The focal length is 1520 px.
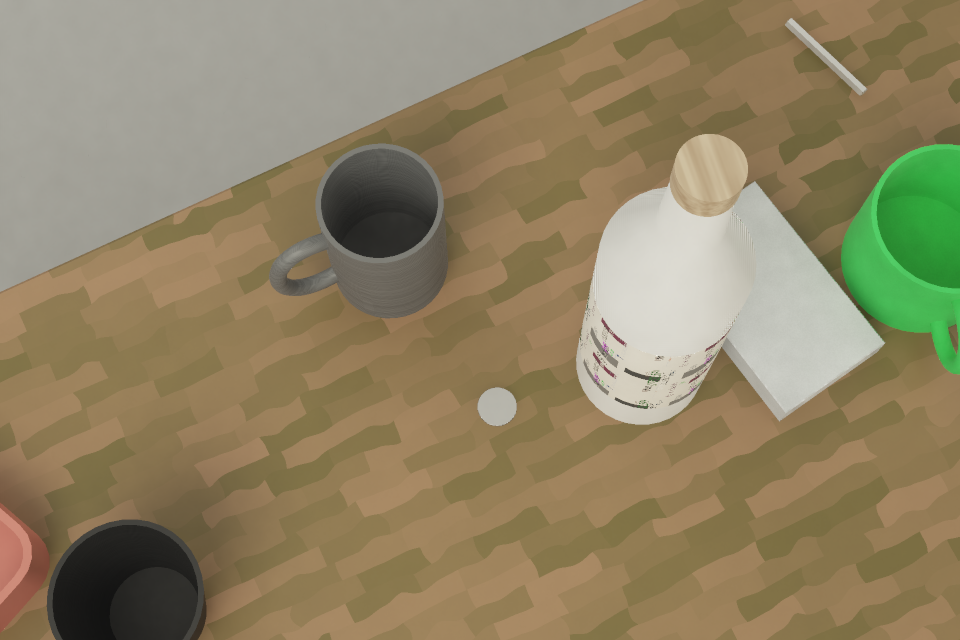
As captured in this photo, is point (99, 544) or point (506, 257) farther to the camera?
point (506, 257)

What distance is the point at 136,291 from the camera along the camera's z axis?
921mm

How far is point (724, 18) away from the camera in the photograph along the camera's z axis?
97.3cm

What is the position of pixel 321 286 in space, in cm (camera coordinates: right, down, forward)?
(-9.3, -2.0, 89.4)

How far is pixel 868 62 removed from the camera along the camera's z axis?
0.96 metres

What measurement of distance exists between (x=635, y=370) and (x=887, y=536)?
203 mm

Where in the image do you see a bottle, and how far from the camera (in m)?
(667,287), 0.694 m

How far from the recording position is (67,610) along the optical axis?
807 mm

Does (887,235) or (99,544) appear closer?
(99,544)

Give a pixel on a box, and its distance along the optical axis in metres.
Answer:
[792, 315], 0.892 metres

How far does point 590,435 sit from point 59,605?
0.31m

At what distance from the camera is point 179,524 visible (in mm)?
880

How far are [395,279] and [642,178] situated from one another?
0.19 metres

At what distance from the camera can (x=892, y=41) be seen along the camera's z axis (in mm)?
968

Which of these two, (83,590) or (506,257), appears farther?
(506,257)

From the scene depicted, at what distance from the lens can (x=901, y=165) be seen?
0.87 meters

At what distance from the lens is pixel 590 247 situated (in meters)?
0.93

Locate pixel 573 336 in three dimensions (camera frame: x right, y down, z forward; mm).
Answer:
(56, 10, 912)

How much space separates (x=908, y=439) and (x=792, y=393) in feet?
0.26
